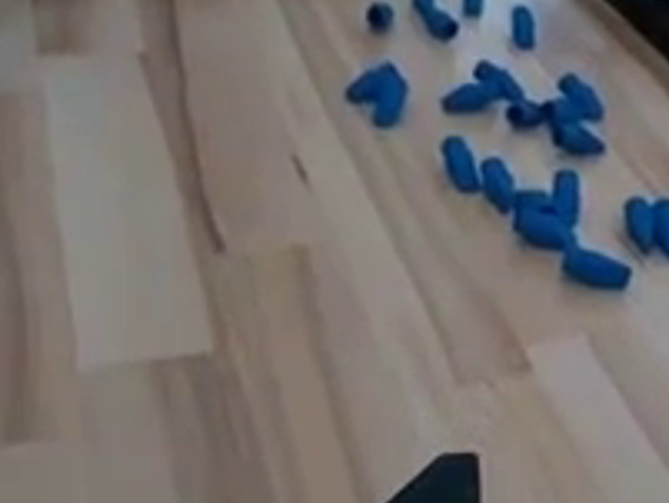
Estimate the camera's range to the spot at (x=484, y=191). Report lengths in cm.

The spot at (x=484, y=191) sits about 42.3 centimetres away.

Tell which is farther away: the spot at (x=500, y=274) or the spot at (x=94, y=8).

Probably the spot at (x=94, y=8).

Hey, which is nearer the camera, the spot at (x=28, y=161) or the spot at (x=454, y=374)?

It looks like the spot at (x=454, y=374) is nearer.

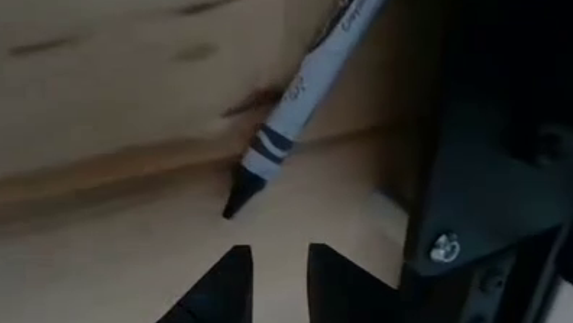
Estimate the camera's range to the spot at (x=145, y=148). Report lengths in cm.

The spot at (x=145, y=148) sits about 9.4 centimetres away.

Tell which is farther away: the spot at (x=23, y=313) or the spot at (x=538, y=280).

Probably the spot at (x=538, y=280).

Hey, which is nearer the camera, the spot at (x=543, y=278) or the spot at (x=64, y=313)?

It looks like the spot at (x=64, y=313) is nearer.

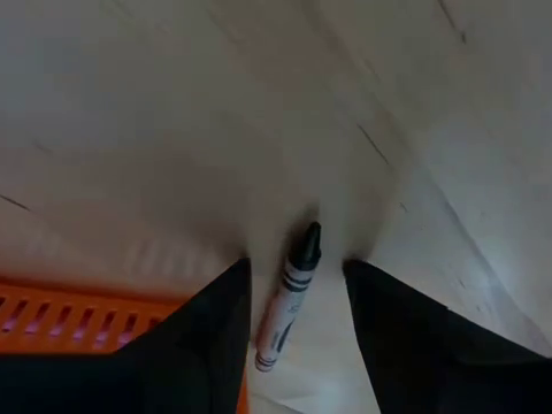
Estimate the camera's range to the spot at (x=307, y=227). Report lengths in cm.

The spot at (x=307, y=227) sits about 8.9 centimetres away.

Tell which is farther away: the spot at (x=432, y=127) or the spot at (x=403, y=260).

Probably the spot at (x=403, y=260).

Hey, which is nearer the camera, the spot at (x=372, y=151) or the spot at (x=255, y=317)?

It looks like the spot at (x=372, y=151) is nearer.

